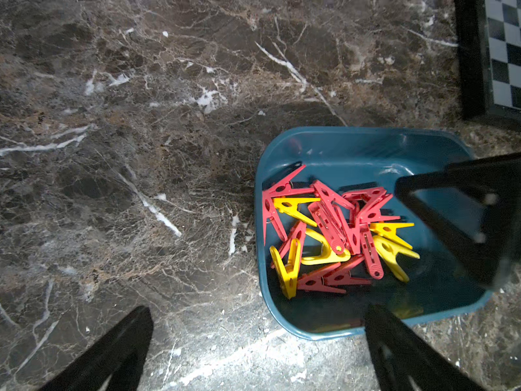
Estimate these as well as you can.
**Say which of the red plastic clothespin seen at (x=324, y=220) and the yellow clothespin seen at (x=387, y=249) is closer to the gripper's fingertips. Use a full sentence.**
Between the yellow clothespin seen at (x=387, y=249) and the red plastic clothespin seen at (x=324, y=220), the end-of-arm tool is nearest to the red plastic clothespin.

